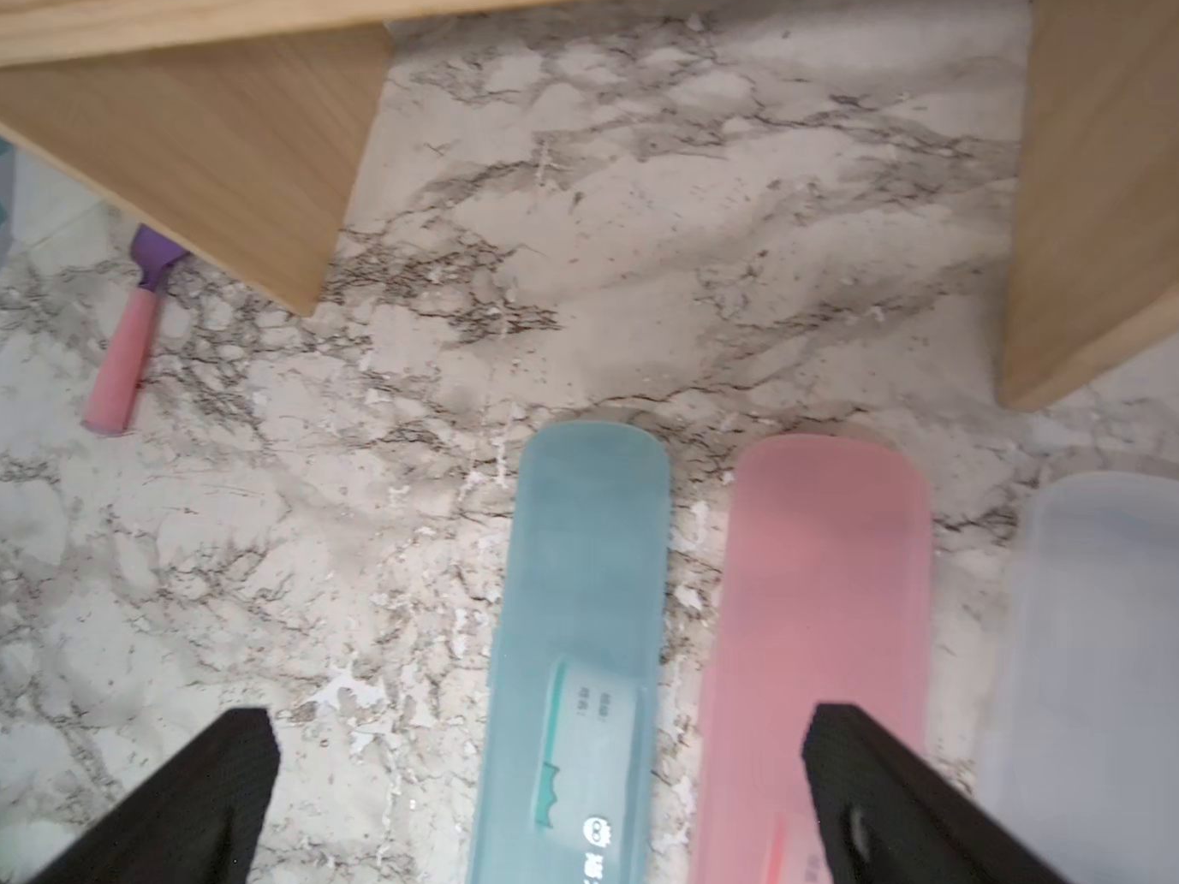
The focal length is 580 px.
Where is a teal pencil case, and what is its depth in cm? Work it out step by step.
Position in the image: (561, 830)
Edges: (490, 673), (656, 689)
Apparent span = √((656 - 490)² + (689 - 673)²) = 167 px
True span ≈ 7.6 cm
Depth = focal length × true span / apparent span = 580 × 7.6 / 167 = 26.4 cm
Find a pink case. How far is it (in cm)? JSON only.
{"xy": [824, 616], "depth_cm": 23.5}
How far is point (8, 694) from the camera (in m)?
0.40
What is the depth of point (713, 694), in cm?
24.8
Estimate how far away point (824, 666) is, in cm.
23.2
